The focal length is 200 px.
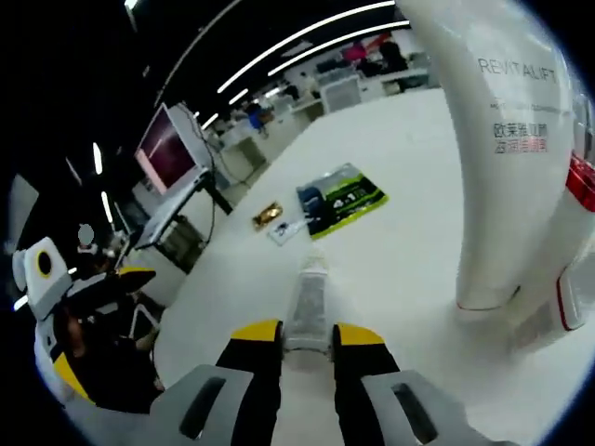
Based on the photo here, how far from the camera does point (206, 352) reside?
20.3cm

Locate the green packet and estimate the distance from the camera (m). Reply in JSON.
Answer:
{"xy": [342, 200], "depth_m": 0.287}

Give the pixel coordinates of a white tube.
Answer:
[307, 307]

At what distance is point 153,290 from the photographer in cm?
122.1

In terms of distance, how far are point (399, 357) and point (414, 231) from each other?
12.8cm

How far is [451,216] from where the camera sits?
17.6cm

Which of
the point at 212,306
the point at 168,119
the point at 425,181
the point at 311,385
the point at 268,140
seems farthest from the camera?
the point at 268,140

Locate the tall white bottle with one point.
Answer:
[507,149]

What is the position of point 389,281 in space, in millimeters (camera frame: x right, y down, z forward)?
(73, 45, 169)

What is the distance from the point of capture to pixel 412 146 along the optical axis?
31.0cm

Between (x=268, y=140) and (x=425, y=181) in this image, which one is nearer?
(x=425, y=181)

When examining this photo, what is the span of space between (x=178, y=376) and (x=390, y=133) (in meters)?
0.63

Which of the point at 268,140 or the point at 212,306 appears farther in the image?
the point at 268,140

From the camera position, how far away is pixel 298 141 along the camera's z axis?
27.49 inches

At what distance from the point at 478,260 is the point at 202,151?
4268 mm

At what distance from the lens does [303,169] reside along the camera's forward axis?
456 millimetres

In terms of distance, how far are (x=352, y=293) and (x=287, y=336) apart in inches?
4.10

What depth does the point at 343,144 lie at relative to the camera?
461 mm

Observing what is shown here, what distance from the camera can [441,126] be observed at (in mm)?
317

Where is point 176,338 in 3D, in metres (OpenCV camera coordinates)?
(-0.239, 0.189, 0.252)
